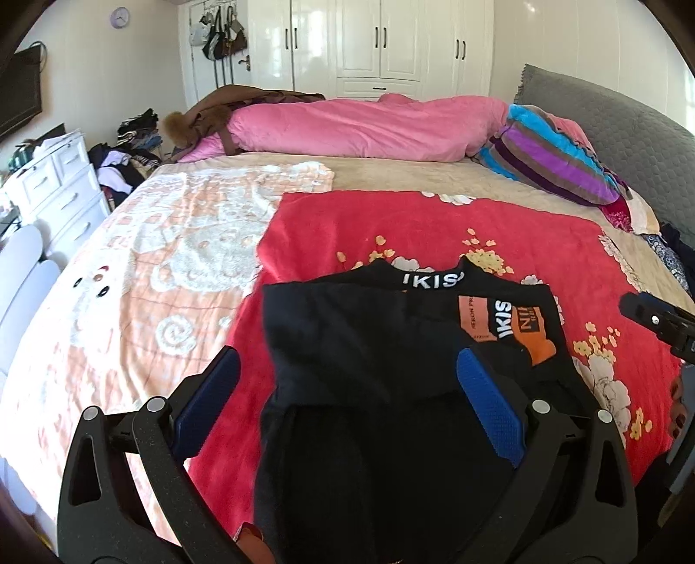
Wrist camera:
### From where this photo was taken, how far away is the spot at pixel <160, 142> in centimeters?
Estimated at 160.3 centimetres.

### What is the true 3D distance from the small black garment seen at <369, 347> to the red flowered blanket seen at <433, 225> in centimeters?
Roughly 29.2 centimetres.

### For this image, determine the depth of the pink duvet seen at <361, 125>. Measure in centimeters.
Roughly 71.3 centimetres from the viewpoint.

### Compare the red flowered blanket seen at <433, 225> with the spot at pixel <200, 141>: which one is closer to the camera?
the red flowered blanket seen at <433, 225>

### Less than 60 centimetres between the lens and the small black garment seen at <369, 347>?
Yes

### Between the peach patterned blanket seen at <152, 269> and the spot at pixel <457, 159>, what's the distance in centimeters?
approx 87.9 centimetres

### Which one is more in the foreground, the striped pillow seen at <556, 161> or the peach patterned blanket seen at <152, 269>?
Going with the peach patterned blanket.

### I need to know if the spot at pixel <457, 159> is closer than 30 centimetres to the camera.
No

